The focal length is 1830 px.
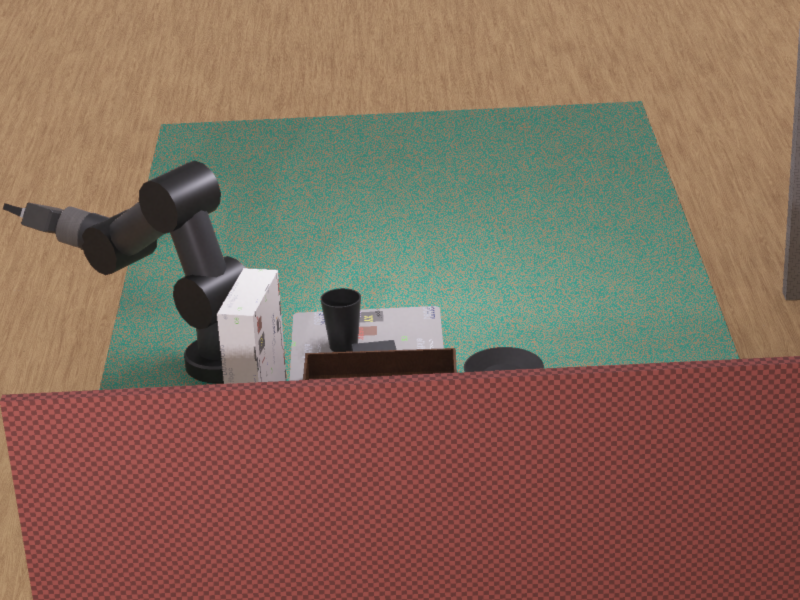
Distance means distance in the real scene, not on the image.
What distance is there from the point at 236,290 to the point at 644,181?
1.214 meters

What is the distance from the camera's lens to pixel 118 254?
3.468 meters

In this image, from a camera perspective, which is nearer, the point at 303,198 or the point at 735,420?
the point at 735,420

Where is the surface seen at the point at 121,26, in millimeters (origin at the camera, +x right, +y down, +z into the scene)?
(-1044, -1025, 6878)

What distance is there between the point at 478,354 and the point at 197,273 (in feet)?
1.722

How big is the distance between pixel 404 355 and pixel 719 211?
7.213 ft

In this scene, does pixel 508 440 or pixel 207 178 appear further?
pixel 207 178

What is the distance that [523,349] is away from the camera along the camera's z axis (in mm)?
3317

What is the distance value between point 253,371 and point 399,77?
333.5 centimetres

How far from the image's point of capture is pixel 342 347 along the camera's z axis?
336.7 cm

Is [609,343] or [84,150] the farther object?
[84,150]

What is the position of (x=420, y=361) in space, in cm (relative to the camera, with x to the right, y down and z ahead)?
(3.7, 11.0, 328.8)

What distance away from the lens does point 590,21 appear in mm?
6713

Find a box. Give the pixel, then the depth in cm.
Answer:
[252, 329], 304.8 cm

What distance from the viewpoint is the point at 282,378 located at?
3253mm

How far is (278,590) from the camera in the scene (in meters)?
2.683

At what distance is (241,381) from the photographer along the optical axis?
3101mm

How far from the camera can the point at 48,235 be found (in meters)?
5.297
